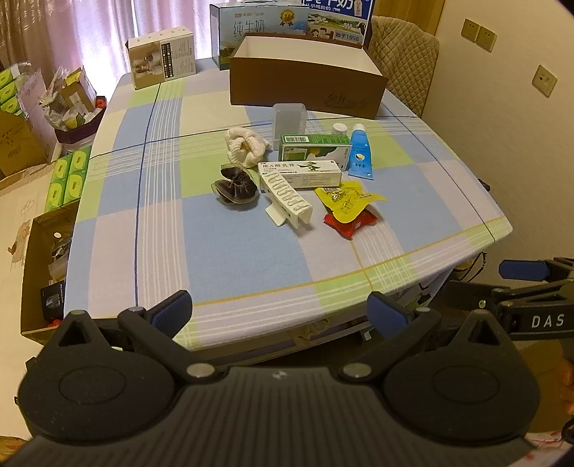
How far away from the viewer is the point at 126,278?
1.018 feet

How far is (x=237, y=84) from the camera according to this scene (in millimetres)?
523

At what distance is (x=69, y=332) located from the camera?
6.5 cm

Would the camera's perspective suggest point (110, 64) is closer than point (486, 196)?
No

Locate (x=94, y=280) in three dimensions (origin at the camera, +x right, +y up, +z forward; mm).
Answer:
(-256, -71, 301)

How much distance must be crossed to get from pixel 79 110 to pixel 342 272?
1263mm

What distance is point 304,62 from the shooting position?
476 mm

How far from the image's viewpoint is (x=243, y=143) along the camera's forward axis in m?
0.418

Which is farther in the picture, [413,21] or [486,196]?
[413,21]

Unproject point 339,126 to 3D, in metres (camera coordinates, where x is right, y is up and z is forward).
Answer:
(0.111, 0.190, 0.465)

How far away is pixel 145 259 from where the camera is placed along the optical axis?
0.330 metres

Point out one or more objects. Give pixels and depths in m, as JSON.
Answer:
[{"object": "milk cartons", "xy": [338, 15], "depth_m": 0.643}, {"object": "white carton", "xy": [305, 174], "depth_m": 0.400}, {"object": "brown box", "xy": [308, 84], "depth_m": 0.520}, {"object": "red packet", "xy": [348, 230], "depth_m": 0.364}]

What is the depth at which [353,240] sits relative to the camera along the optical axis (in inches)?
14.63

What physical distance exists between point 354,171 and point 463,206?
23.6 cm

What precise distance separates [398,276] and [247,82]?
1.582 feet

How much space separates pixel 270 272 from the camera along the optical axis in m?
0.335

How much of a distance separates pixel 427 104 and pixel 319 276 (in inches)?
47.80

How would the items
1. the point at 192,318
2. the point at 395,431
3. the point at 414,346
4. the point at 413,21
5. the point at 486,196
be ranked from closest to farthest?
the point at 395,431, the point at 414,346, the point at 192,318, the point at 486,196, the point at 413,21
